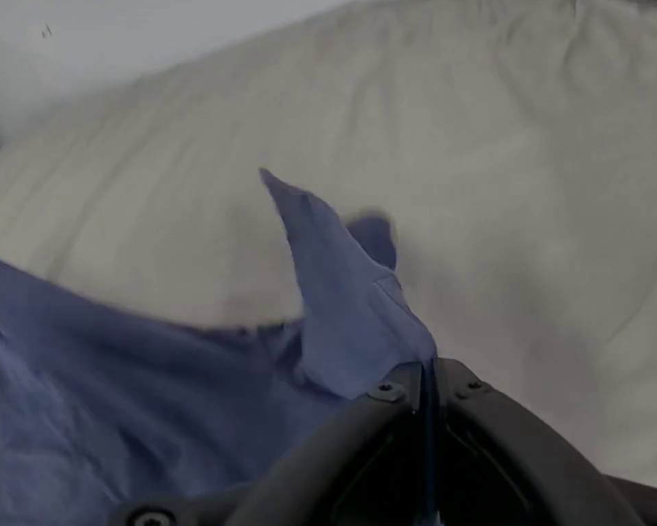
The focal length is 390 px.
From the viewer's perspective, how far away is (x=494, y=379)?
0.227m

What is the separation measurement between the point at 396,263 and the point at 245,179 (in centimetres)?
22.1

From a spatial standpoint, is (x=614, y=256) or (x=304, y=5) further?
(x=304, y=5)

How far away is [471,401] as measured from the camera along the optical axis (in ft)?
0.262

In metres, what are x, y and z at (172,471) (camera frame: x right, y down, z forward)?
(-0.118, 0.149, 0.248)

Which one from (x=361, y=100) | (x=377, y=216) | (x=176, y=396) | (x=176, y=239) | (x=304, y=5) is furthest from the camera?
(x=304, y=5)

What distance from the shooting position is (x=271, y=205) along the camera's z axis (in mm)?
394

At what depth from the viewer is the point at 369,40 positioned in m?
0.596

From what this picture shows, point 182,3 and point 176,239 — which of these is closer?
point 176,239

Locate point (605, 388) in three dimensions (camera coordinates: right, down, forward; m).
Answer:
(0.163, 0.086, 0.192)

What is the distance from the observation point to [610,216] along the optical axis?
248 mm

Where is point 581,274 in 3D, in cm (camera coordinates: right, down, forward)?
(17.8, 1.4, 23.7)

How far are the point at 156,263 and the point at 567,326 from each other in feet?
1.267

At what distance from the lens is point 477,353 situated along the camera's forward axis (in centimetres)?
24.1

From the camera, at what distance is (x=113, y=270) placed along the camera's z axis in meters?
0.420

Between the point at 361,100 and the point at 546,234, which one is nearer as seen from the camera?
the point at 546,234

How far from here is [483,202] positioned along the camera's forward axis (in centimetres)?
30.6

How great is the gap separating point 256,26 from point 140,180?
2.077ft

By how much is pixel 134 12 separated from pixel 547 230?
1.175 m

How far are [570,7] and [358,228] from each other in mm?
565

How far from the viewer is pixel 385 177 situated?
36.5 centimetres

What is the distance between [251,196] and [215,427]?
0.239 m

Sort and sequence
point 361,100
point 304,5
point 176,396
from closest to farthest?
point 176,396 → point 361,100 → point 304,5
